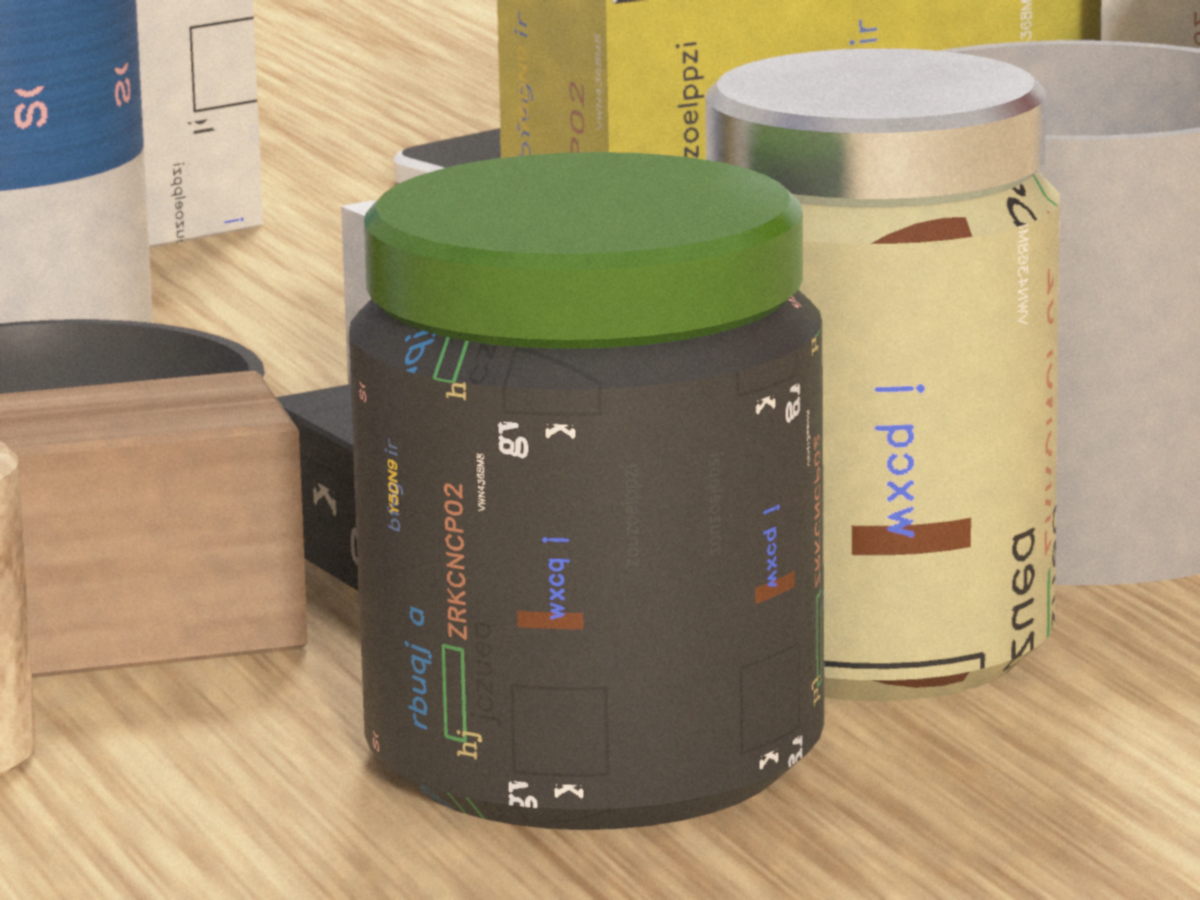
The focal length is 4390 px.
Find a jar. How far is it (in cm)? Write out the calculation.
Position in the image: (589, 488)
Opposite edges: (585, 152), (588, 829)
Size in the image = sqrt((588 - 585)^2 + (829 - 152)^2) = 677 px
Real size ≈ 11.3 cm
Depth = focal length * real size / size in the image = 4390 * 11.3 / 677 = 73.3 cm
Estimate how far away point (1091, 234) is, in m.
0.783
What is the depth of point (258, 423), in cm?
76.6
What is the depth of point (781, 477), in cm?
68.8
